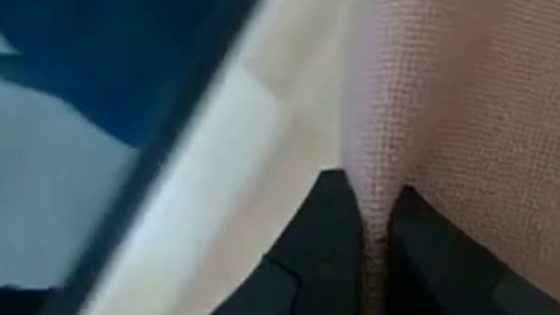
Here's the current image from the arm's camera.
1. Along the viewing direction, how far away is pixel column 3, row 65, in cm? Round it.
73 cm
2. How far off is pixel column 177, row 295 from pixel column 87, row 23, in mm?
478 mm
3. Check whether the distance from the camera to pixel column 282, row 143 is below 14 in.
yes
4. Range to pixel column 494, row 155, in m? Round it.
0.11 m
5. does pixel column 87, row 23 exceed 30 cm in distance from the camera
yes
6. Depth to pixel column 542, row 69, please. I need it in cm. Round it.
12 cm
